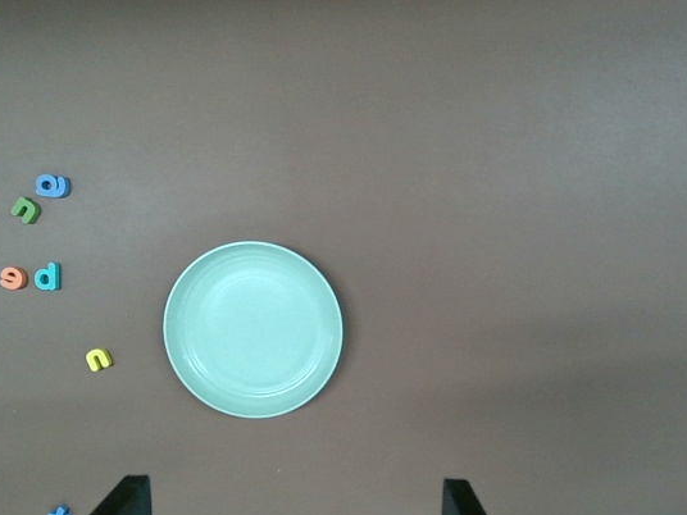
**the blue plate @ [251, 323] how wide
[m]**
0.198

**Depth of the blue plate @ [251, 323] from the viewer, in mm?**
566

